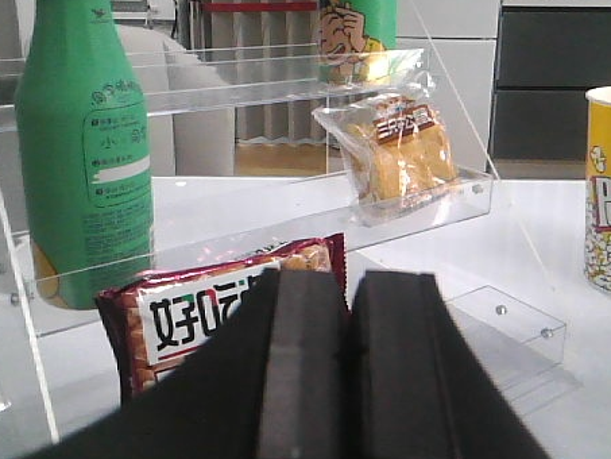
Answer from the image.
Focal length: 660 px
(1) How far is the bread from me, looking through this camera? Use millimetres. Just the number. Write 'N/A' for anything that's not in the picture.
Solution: 487
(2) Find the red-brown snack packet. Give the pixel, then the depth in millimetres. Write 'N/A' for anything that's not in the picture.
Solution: 188,320, 349 millimetres
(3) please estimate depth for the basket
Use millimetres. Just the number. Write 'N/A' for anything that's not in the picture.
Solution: N/A
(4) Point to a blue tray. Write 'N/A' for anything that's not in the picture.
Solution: N/A
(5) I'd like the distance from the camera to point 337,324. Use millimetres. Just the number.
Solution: 101
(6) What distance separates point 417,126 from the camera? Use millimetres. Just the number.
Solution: 491
